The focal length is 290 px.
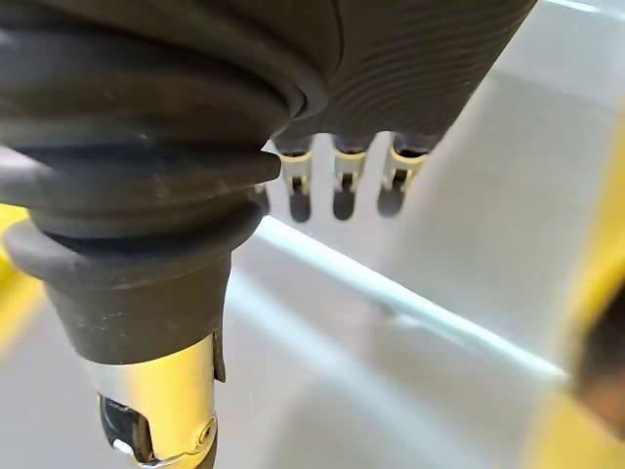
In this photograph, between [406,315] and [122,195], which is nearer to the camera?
[122,195]

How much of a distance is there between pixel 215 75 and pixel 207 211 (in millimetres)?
29

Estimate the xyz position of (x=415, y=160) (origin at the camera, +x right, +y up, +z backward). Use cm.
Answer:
(4.5, 3.6, -12.1)

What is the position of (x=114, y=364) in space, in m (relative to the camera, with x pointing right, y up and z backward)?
(-0.051, -0.031, -0.079)

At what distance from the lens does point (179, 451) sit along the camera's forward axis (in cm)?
10.1

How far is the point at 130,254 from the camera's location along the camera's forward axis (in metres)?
0.060

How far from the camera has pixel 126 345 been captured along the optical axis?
0.076 m

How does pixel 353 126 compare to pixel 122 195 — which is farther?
pixel 353 126

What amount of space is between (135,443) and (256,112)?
107 millimetres

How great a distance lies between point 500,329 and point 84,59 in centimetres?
84.9

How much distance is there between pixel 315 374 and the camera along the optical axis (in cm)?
69.7

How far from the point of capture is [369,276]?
77.4 cm

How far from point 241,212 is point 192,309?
0.096ft

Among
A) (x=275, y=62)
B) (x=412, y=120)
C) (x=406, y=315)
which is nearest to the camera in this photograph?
(x=275, y=62)

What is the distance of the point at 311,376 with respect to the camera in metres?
0.697

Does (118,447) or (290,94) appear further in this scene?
(118,447)

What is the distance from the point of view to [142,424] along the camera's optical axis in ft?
0.309

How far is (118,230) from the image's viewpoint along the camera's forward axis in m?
0.059

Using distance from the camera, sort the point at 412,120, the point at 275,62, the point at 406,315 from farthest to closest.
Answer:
1. the point at 406,315
2. the point at 412,120
3. the point at 275,62

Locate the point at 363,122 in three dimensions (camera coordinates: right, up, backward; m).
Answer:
(0.017, 0.036, -0.085)

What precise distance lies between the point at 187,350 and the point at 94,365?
0.023 m

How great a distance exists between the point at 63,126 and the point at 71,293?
3.6 cm

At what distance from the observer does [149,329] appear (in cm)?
7.6
